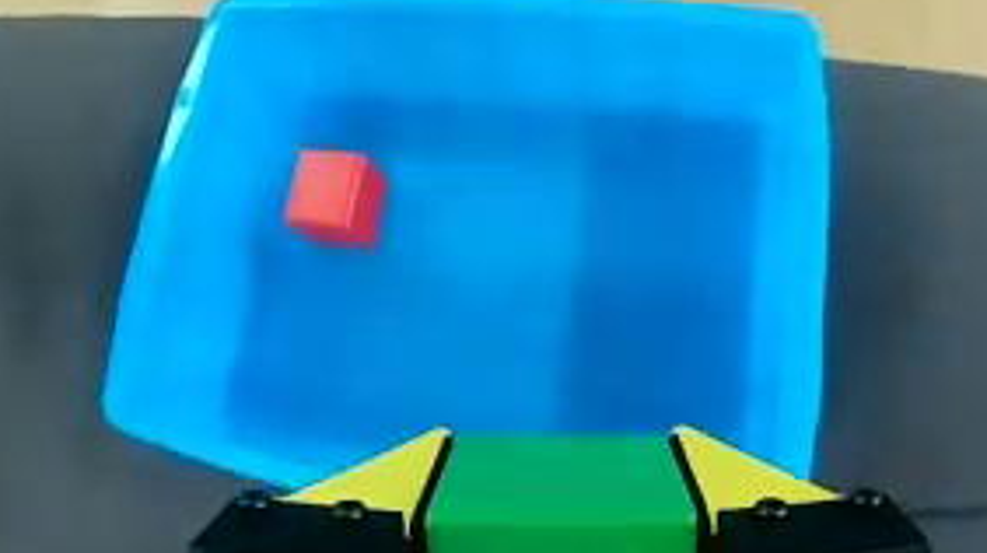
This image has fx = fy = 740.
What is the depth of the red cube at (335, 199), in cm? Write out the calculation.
Actual size ≈ 3.5 cm
Endpoints: (331, 244), (340, 153)
Size in the image = √((340 - 331)² + (244 - 153)²) = 91 px
Distance = focal length · actual size / size in the image = 740 · 3.5 / 91 = 28.5 cm
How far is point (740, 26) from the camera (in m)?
0.234
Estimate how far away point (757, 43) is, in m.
0.239
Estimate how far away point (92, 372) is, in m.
0.283
